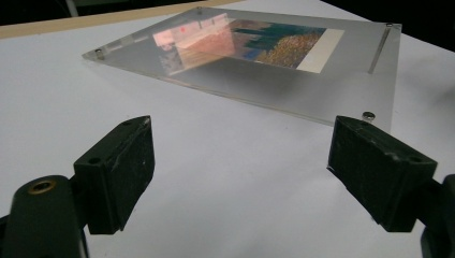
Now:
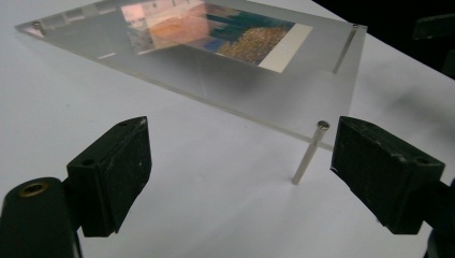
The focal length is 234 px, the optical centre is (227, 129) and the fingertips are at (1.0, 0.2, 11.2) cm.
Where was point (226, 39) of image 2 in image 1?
[263, 48]
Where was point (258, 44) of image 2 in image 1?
[293, 50]
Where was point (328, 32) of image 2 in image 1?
[361, 34]
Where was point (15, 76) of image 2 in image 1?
[85, 94]
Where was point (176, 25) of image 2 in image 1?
[214, 40]
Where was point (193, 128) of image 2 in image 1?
[238, 130]
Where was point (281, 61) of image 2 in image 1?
[318, 63]
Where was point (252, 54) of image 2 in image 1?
[289, 59]
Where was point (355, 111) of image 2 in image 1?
[398, 107]
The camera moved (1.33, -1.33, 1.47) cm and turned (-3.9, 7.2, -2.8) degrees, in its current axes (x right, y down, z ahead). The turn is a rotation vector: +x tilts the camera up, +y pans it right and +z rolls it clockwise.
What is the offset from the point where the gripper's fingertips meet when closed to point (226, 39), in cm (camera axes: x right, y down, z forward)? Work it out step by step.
Match in image 1: (263, 48)
Lens distortion: small
With the camera's turn undone = (263, 48) rotated by (3.9, -7.2, 2.8) degrees = (238, 32)
Parallax in x = 238 - 226 = 12 px
Pixels from centre = 238 - 227 = 11 px
Depth = (focal length × move right - pixels from centre × move ahead) / parallax = (234 × 1.33 - 11 × 1.47) / 12 = (311.22 - 16.17) / 12 = 295.05 / 12 = 24.6 cm
Right of the camera = (x - centre x) × depth / focal length = (226 - 227) × 24.6 / 234 = -0.1 cm
Down from the camera = (y - centre y) × depth / focal length = (39 - 129) × 24.6 / 234 = -9.5 cm
From the fingertips = (right, down, depth) - fingertips = (-0.1, -9.5, 24.6) - (1.0, 0.2, 11.2) = (-1.1, -9.7, 13.4) cm
Between the fingers? no
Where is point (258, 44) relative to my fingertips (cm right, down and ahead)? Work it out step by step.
Match in image 1: (293, 50)
Lens distortion: small
With the camera's turn undone = (293, 50) rotated by (3.9, -7.2, 2.8) degrees = (268, 37)
Parallax in x = 268 - 258 = 10 px
Pixels from centre = 268 - 227 = 41 px
Depth = (focal length × move right - pixels from centre × move ahead) / parallax = (234 × 1.33 - 41 × 1.47) / 10 = (311.22 - 60.27) / 10 = 250.95 / 10 = 25.1 cm
Right of the camera = (x - centre x) × depth / focal length = (258 - 227) × 25.1 / 234 = 3.3 cm
Down from the camera = (y - centre y) × depth / focal length = (44 - 129) × 25.1 / 234 = -9.1 cm
From the fingertips = (right, down, depth) - fingertips = (3.3, -9.1, 25.1) - (1.0, 0.2, 11.2) = (2.3, -9.3, 13.9) cm
Between the fingers? no
